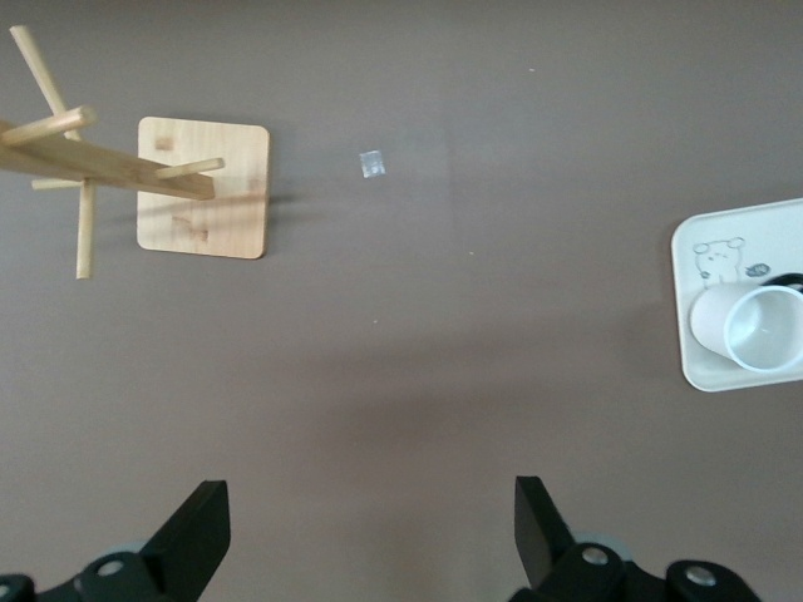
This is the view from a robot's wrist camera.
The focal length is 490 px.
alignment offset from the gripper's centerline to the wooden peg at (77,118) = left 0.17 m; up 0.16 m
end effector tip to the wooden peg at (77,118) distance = 0.26 m
